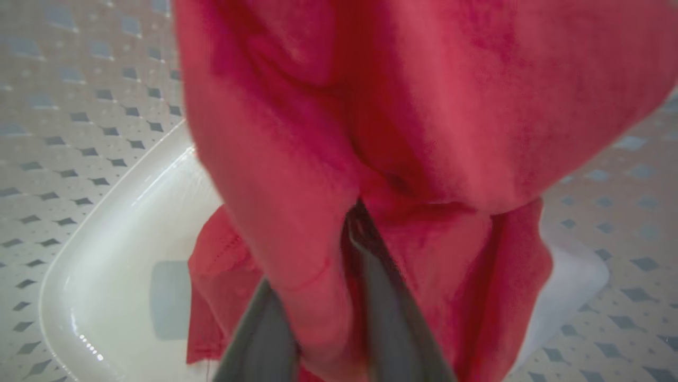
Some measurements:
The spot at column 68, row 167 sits 11 cm from the camera.
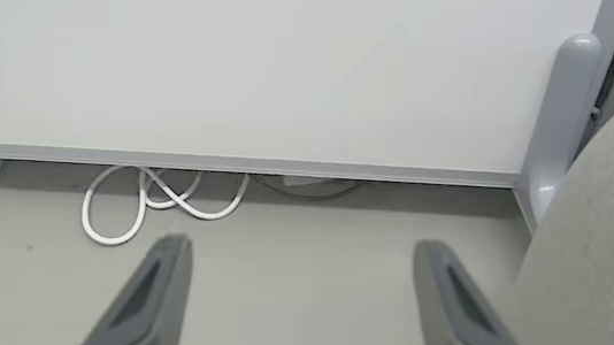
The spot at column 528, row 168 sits 62 cm from the camera.
